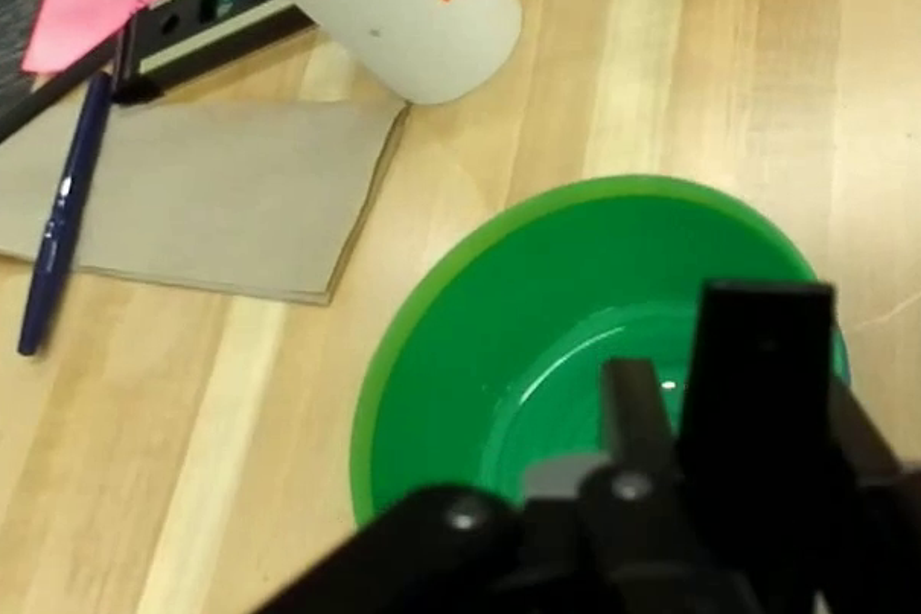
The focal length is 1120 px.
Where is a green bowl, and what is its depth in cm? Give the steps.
Pixel: (480, 346)
Edges: (351, 481), (746, 204)
Span in pixels = √((746 − 351)² + (481 − 204)²) = 482 px
Actual span ≈ 11.9 cm
Depth = focal length × actual span ÷ span in pixels = 1120 × 11.9 ÷ 482 = 27.7 cm
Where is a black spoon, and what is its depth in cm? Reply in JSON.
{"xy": [761, 361], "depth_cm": 14.5}
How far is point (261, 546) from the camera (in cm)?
35.7
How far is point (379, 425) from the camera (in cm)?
28.6
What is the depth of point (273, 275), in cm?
40.5
